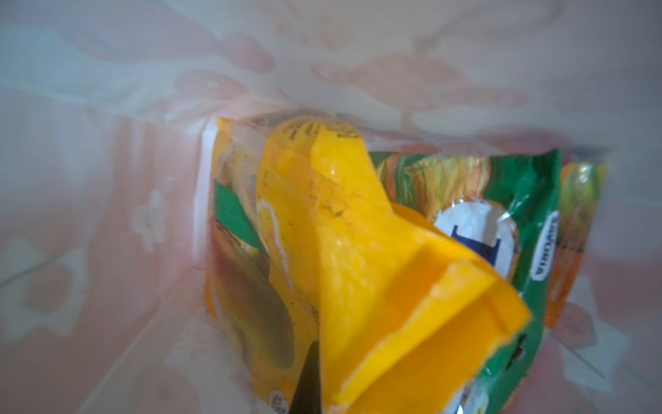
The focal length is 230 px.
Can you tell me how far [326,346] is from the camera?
84mm

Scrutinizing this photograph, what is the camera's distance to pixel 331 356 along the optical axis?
81 millimetres
